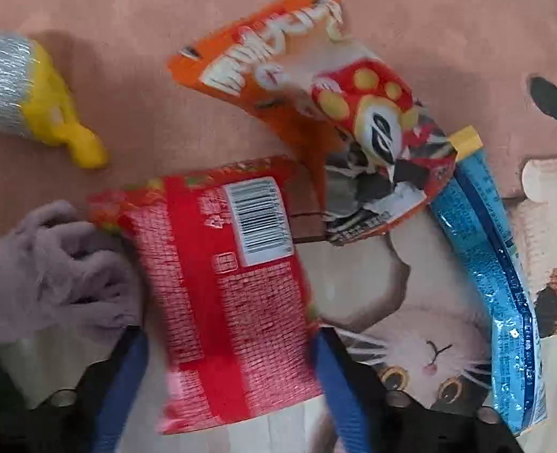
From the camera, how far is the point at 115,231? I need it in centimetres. approximately 12.2 cm
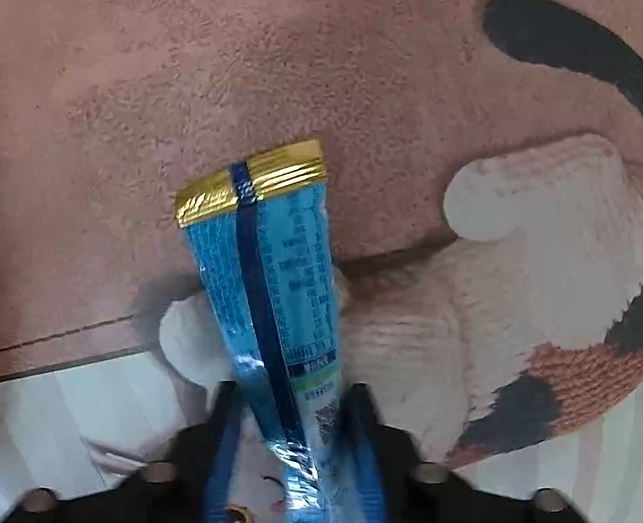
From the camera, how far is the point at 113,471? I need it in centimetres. approximately 13.2 cm
